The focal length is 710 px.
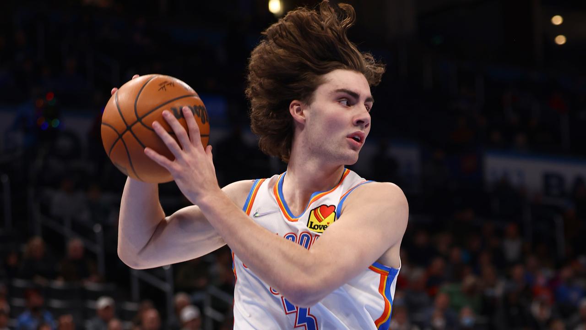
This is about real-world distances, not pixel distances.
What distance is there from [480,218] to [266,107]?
567 inches

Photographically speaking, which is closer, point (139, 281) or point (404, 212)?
point (404, 212)

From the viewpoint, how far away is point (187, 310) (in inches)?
406

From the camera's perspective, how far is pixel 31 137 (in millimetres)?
13766

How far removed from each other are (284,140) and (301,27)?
0.60m

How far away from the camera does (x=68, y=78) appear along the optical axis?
15469mm

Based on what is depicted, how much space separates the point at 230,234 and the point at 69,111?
517 inches

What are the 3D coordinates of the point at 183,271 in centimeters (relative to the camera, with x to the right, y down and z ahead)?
(-183, 177, 1176)

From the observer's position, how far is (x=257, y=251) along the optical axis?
271 cm

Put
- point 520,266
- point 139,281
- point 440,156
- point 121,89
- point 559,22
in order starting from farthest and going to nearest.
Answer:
point 559,22, point 440,156, point 520,266, point 139,281, point 121,89

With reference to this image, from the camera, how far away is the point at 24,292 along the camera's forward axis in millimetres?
10922

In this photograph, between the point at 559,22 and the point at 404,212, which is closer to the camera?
the point at 404,212

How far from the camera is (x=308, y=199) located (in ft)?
11.2

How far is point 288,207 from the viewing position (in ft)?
11.2

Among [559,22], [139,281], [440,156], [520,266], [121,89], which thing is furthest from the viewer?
[559,22]

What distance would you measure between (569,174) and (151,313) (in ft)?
44.4

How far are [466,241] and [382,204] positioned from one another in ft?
43.1

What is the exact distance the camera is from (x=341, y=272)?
9.12ft

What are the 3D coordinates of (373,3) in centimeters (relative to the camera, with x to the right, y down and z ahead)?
(263, -525, 2294)

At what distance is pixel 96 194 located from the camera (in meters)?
12.9

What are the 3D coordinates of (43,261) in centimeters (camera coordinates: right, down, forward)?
(-399, 154, 1130)

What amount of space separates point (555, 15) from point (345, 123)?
24515 mm

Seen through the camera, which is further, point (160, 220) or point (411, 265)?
point (411, 265)
